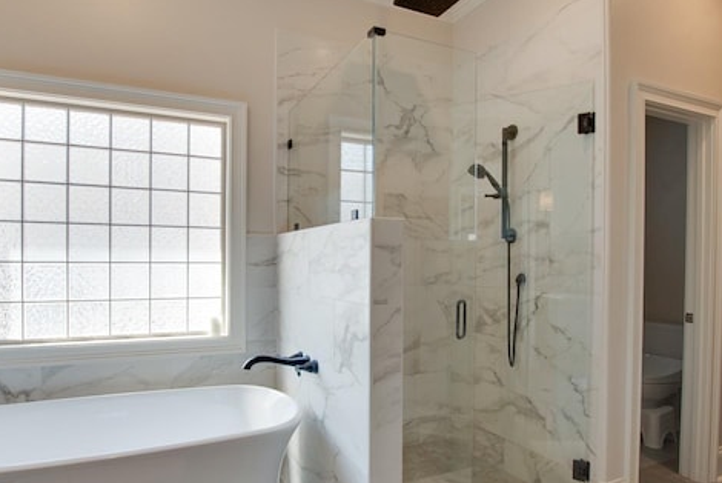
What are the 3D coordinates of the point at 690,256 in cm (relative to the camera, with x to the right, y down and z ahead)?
(187, 10, 272)

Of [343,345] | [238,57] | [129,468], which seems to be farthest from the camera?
[238,57]

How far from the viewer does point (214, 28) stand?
258 centimetres

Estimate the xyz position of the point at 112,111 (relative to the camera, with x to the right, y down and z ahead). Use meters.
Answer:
(-1.37, -0.71, 2.41)

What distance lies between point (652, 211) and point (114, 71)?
4025mm

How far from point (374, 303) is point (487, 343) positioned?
1344 millimetres

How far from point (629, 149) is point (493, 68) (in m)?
1.02

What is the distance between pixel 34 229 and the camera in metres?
2.22

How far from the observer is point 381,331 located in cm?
166

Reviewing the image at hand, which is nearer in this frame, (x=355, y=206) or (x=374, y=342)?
(x=374, y=342)

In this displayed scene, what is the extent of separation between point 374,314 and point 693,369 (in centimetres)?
217

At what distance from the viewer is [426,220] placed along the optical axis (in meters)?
2.37

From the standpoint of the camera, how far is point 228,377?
8.26ft

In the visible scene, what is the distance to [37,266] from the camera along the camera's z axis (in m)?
2.22

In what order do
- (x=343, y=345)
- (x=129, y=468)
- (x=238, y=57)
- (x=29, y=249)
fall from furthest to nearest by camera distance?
(x=238, y=57) > (x=29, y=249) > (x=343, y=345) > (x=129, y=468)

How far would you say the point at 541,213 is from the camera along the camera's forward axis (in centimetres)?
256

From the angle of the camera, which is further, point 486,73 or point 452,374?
point 486,73

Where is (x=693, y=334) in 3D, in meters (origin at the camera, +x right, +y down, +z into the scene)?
(1.88, 0.54, 2.69)

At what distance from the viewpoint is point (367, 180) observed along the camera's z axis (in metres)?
2.08

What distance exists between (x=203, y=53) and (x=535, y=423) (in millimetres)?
2785

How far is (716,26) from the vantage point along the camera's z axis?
2764 millimetres

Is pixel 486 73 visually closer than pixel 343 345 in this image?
No

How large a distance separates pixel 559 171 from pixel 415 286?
1.02 metres
